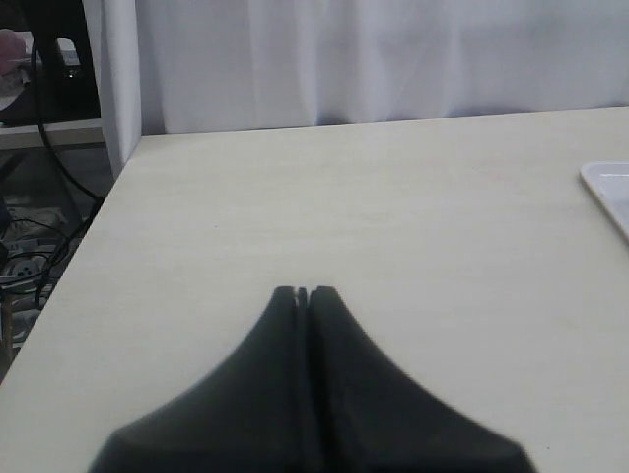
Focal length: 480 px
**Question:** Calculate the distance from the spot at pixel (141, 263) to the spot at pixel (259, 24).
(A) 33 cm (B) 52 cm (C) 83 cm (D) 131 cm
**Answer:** A

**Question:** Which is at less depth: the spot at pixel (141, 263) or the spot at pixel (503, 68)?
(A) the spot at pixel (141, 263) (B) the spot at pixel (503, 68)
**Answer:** A

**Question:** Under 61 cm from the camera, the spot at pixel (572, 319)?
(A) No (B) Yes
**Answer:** B

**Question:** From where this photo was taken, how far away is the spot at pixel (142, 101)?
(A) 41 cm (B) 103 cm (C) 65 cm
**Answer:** C

